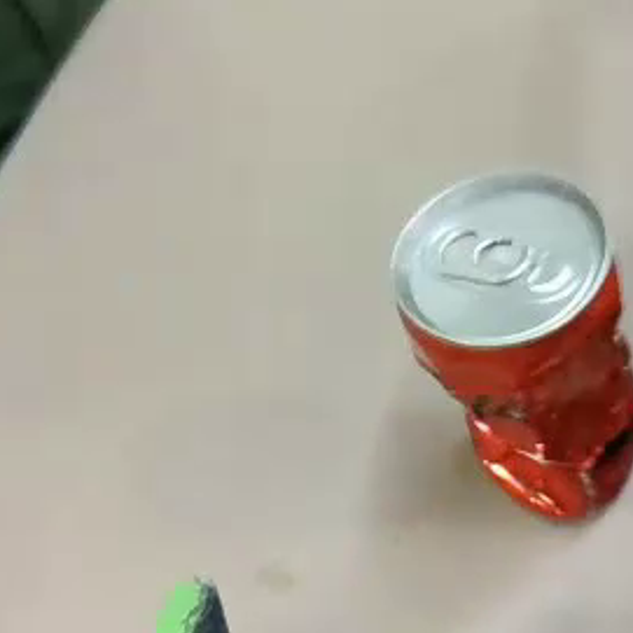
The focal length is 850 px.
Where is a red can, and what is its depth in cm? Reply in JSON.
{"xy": [526, 351], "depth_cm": 17.5}
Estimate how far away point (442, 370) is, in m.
0.191
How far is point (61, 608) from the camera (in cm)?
28.3
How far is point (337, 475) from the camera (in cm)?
29.2
